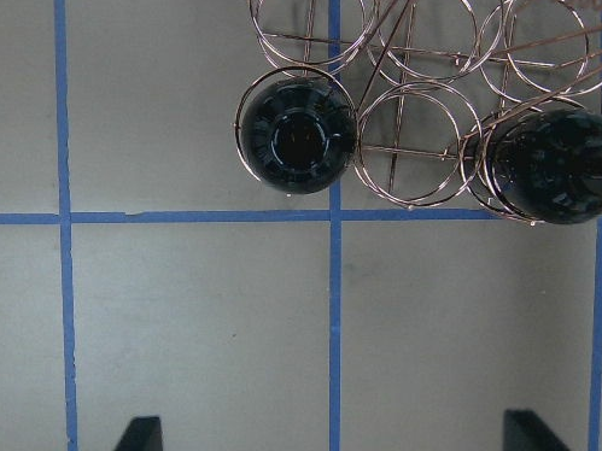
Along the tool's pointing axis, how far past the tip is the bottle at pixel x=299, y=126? Something like 0.089 metres.
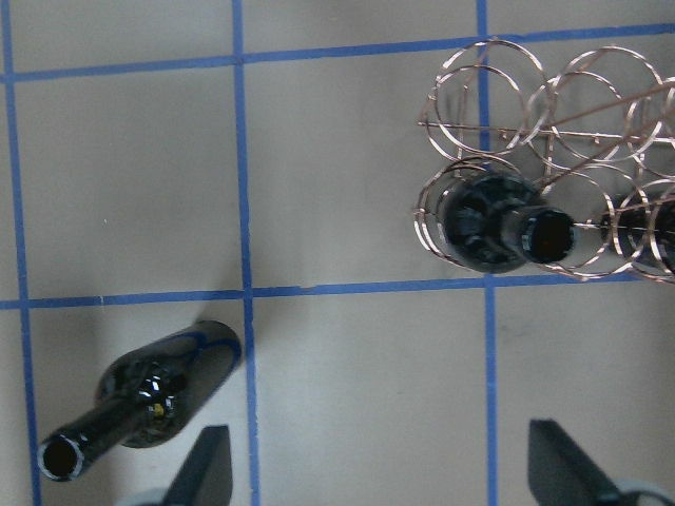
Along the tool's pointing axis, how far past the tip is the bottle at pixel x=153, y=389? Something like 0.174 metres.
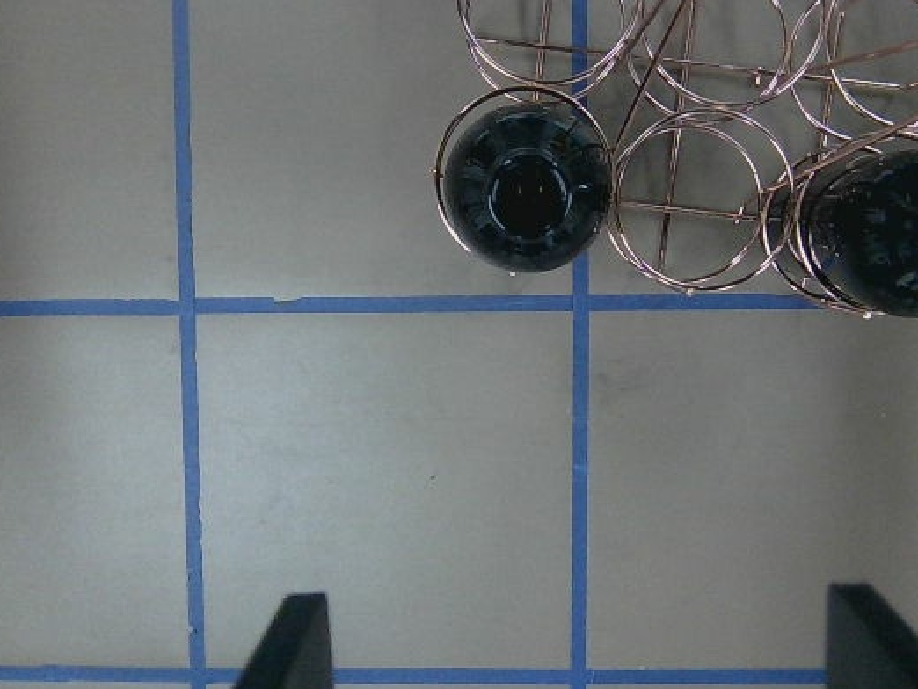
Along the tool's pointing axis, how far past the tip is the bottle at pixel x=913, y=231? Something like 0.165 metres.
